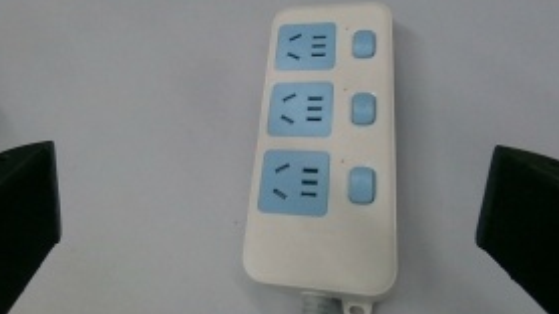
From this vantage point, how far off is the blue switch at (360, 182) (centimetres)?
21 cm
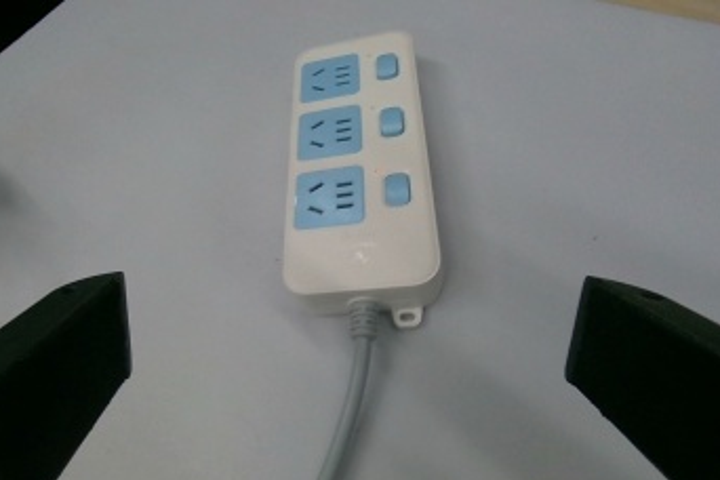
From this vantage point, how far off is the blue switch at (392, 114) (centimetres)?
24 cm
